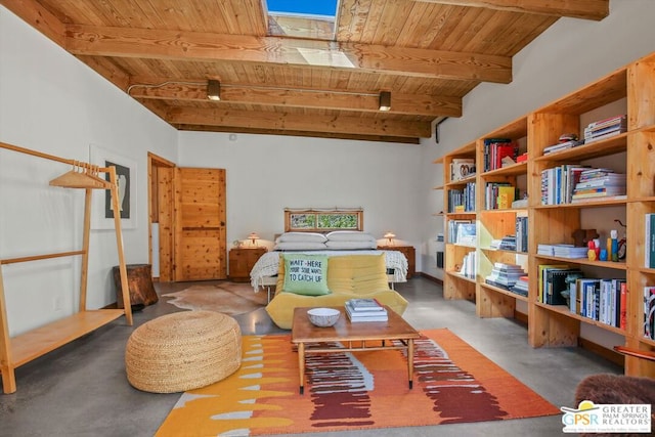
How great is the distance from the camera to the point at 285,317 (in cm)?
317

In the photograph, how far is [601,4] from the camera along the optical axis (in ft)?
8.07

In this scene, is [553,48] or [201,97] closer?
[553,48]

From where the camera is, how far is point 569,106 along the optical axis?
2602mm

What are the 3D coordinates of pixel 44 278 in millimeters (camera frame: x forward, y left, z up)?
(2828, 2464, -526)

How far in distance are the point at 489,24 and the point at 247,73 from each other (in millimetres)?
2735

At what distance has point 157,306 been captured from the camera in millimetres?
4121

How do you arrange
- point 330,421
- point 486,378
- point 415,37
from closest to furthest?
point 330,421 < point 486,378 < point 415,37

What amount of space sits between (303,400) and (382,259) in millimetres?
1887

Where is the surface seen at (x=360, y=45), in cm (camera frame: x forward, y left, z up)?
(335, -34, 179)

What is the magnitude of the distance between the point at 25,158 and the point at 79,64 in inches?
50.4

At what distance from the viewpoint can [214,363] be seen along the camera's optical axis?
7.06ft

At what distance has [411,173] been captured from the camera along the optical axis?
258 inches

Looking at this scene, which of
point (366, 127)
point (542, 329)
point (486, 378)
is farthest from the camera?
point (366, 127)

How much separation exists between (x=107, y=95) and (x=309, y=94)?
97.6 inches

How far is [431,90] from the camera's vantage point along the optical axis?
15.1 feet

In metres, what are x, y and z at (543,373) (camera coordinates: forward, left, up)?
(2.30, -1.53, -1.09)

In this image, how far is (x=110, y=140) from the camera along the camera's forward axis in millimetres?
3867

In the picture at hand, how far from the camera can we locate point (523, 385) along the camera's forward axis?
2.12 meters

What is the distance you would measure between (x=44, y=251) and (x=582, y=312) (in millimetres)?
4357

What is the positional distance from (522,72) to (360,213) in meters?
3.57

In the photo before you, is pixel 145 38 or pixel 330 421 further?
pixel 145 38

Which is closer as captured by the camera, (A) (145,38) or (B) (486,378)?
(B) (486,378)
